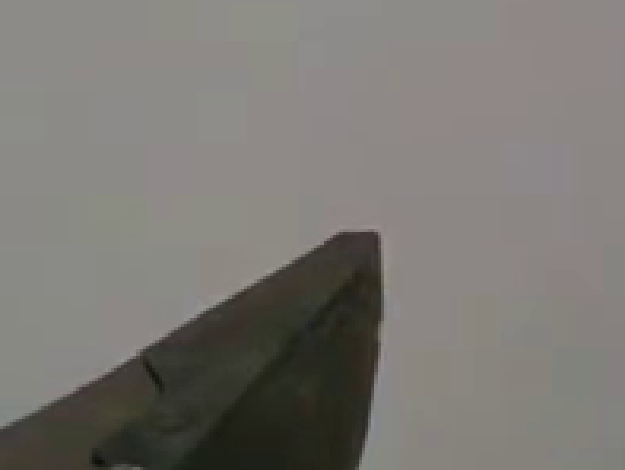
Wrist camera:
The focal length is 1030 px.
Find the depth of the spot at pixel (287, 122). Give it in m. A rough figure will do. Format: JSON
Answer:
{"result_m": 0.30}
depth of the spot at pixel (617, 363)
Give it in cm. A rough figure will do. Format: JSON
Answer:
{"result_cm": 26}
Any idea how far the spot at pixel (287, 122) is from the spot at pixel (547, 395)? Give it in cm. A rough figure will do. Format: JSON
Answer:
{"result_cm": 11}
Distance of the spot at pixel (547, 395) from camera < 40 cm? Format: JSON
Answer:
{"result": true}
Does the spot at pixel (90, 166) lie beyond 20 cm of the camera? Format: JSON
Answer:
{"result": true}
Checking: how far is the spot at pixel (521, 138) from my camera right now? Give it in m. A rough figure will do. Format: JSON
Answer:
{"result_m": 0.28}
